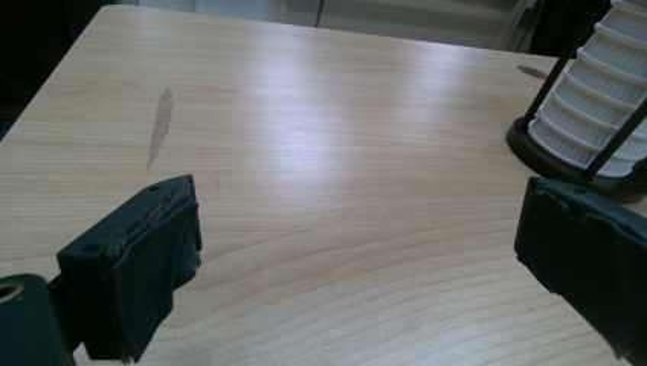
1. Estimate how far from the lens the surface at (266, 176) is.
189 millimeters or so.
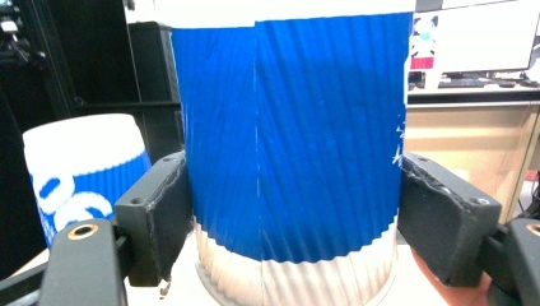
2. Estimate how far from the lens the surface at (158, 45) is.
1187 millimeters or so.
